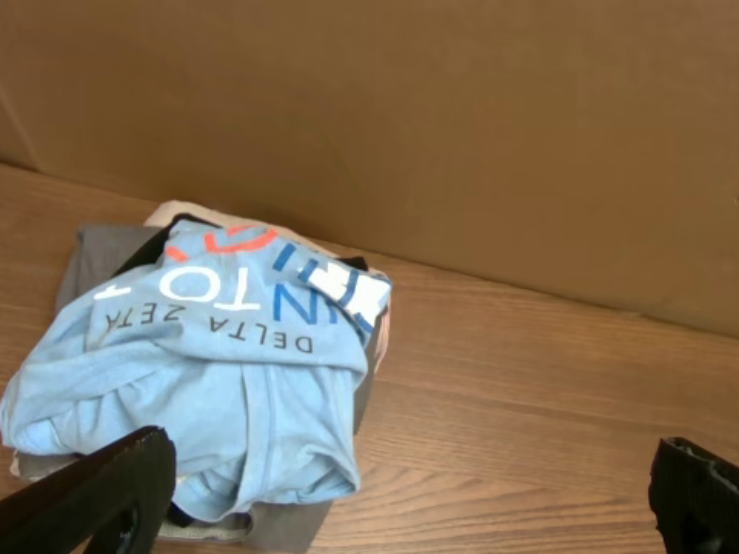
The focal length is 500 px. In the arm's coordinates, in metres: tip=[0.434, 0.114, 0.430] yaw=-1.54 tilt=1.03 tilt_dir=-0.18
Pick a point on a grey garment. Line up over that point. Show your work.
Grey garment: at (282, 525)
Spot straight below the gripper: (257, 546)
Error right in the image ≈ 0.013 m
Error up in the image ≈ 0.014 m
Image right, in the arm's axes = (cos(yaw), sin(yaw)) = (cos(-1.54), sin(-1.54)) = (0.031, -1.000)
Image up, in the arm's axes = (-sin(yaw), cos(yaw)) = (1.000, 0.031)
Move = error right · image right + error up · image up = 0.013 · (0.031, -1.000) + 0.014 · (1.000, 0.031) = (0.014, -0.013) m
New position = tip + move = (0.434, 0.114) + (0.014, -0.013) = (0.448, 0.101) m
Distance to move = √(0.014² + (-0.013)²) = 0.019 m
Already lined up (within 0.02 m)? 0.019 < 0.02, so yes
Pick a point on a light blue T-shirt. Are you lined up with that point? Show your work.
Light blue T-shirt: at (207, 348)
Spot straight below the gripper: (257, 546)
Error right in the image ≈ -0.062 m
Error up in the image ≈ 0.106 m
Image right, in the arm's axes = (cos(yaw), sin(yaw)) = (cos(-1.54), sin(-1.54)) = (0.031, -1.000)
Image up, in the arm's axes = (-sin(yaw), cos(yaw)) = (1.000, 0.031)
Move = error right · image right + error up · image up = -0.062 · (0.031, -1.000) + 0.106 · (1.000, 0.031) = (0.104, 0.065) m
New position = tip + move = (0.434, 0.114) + (0.104, 0.065) = (0.538, 0.179) m
Distance to move = √(0.104² + 0.065²) = 0.123 m
Lined up (within 0.02 m)? 0.123 ≥ 0.02, so no
